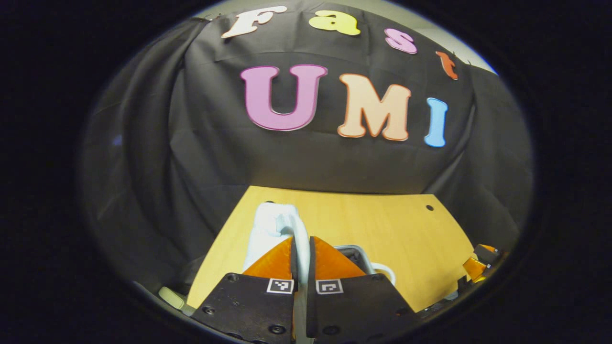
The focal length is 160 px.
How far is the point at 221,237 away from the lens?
0.442m

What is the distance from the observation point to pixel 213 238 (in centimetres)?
85.0

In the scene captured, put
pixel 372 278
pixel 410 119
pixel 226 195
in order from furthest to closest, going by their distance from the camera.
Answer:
1. pixel 226 195
2. pixel 410 119
3. pixel 372 278

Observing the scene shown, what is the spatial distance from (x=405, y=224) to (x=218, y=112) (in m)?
0.961

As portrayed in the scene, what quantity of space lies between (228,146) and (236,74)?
1.177ft

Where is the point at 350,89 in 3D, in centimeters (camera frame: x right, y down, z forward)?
(16.8, -36.2, 47.0)

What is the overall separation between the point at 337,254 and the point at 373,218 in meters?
0.566

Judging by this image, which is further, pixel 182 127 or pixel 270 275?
pixel 182 127

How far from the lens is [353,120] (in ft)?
1.788

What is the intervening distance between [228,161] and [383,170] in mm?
748

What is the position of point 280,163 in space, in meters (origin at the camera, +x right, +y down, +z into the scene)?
(-0.109, -0.055, 0.662)

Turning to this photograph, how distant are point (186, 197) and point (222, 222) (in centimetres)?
33.8

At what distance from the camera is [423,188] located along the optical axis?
0.711 metres

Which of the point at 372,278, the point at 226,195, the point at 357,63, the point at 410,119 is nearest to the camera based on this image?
the point at 372,278

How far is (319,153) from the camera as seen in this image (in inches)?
24.72

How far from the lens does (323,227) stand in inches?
21.29

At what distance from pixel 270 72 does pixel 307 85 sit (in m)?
0.147

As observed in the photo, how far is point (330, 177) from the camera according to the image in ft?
2.316

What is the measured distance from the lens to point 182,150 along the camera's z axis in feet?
1.904

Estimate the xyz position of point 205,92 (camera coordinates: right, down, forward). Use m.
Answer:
(-0.420, -0.389, 0.449)

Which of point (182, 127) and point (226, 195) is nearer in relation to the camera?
point (182, 127)

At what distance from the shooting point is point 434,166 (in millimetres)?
632

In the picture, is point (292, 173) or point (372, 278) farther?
point (292, 173)
